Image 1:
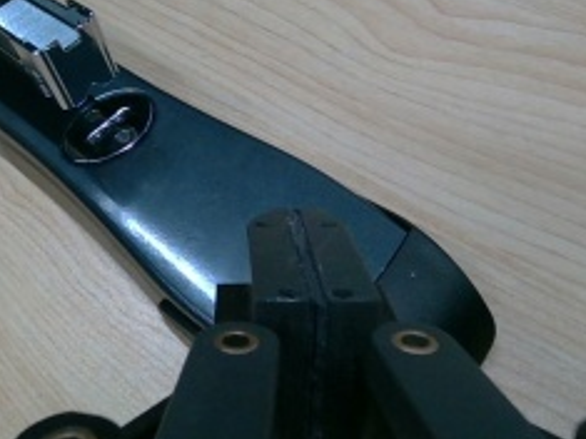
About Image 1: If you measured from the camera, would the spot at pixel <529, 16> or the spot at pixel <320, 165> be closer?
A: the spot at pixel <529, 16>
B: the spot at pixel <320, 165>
B

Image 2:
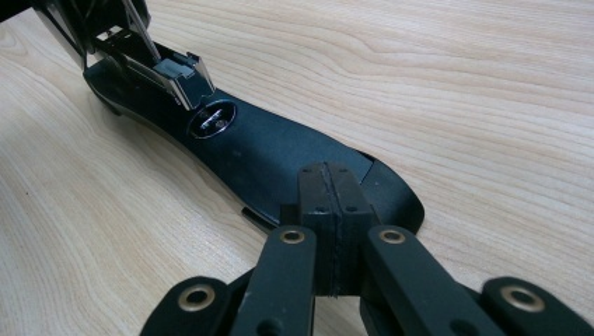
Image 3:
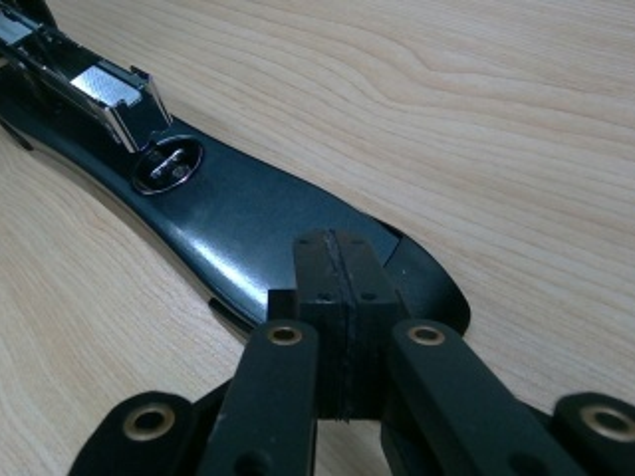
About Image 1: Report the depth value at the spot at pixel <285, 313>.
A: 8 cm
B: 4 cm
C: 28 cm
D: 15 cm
A

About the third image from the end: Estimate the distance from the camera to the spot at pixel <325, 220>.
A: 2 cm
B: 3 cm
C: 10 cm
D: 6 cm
C

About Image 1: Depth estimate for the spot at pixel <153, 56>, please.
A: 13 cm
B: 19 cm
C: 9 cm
B

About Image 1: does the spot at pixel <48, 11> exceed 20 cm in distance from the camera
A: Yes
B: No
B

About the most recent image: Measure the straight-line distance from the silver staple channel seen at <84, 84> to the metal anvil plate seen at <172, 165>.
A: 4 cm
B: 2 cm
A

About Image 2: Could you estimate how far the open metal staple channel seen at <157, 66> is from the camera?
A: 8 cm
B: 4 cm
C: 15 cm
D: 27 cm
C

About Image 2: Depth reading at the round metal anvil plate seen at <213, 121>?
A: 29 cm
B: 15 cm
B

